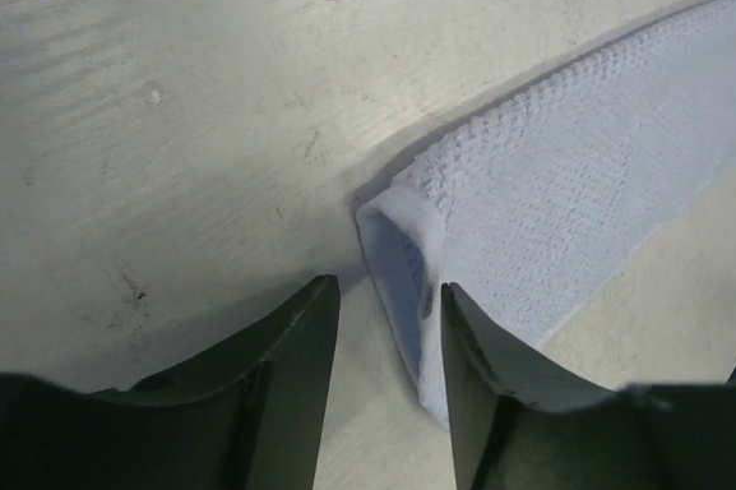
the towel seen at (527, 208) less than 20 centimeters from the end effector fingertips
(1) No (2) Yes
(2) Yes
